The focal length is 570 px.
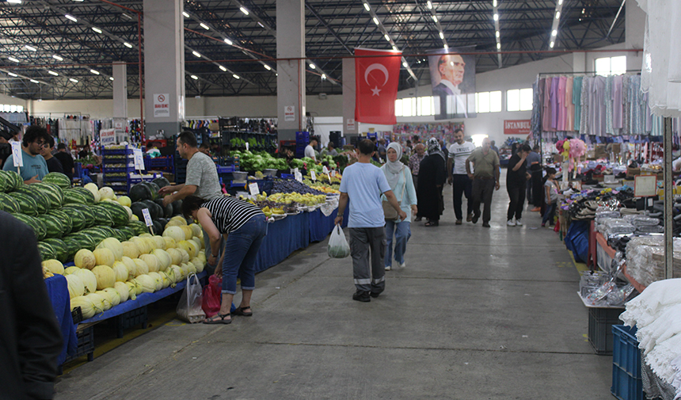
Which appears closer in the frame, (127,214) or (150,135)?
(127,214)

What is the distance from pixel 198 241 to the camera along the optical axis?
18.1 ft

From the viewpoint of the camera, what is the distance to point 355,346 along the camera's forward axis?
4207mm

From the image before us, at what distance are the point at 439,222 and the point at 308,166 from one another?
126 inches

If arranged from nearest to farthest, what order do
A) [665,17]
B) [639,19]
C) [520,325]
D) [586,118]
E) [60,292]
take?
[665,17] → [60,292] → [520,325] → [586,118] → [639,19]

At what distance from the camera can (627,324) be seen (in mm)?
3021

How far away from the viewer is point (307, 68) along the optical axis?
36344 millimetres

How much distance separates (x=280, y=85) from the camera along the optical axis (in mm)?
16906

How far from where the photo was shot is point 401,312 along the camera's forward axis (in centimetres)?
514

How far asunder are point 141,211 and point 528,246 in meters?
5.77

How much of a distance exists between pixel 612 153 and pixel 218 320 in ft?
46.2

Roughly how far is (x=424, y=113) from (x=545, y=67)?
8.73m

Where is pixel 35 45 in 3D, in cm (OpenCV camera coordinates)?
(-1603, -811, 3008)

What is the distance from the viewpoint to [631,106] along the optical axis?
33.3 feet

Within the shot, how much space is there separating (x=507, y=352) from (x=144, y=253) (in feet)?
9.88

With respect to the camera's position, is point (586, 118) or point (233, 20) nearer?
point (586, 118)

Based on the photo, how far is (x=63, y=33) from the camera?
27.4 metres

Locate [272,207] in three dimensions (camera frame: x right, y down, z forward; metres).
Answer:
(-0.89, 0.10, 7.46)

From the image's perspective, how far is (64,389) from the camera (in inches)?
135

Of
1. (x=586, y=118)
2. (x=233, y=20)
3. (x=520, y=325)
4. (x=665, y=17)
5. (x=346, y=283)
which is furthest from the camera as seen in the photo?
(x=233, y=20)

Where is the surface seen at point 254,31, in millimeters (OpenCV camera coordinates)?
(-4144, -8134, 27625)

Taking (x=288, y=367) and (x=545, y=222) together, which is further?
(x=545, y=222)

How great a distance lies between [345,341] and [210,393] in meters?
1.24
